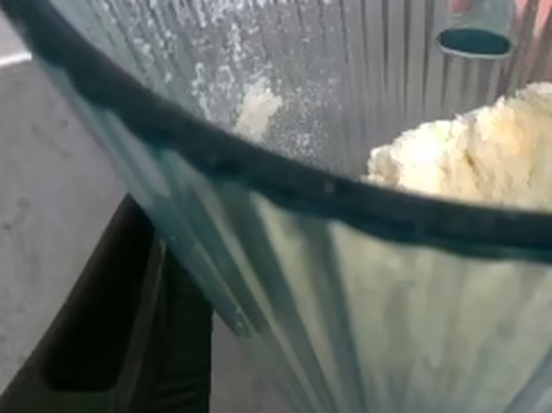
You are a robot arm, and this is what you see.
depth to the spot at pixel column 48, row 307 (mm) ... 276
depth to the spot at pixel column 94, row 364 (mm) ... 86
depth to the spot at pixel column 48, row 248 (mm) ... 290
